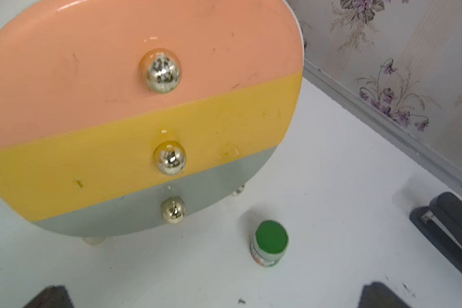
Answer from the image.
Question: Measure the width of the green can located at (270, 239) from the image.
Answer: 33 millimetres

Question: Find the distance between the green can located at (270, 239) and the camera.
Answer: 302 millimetres

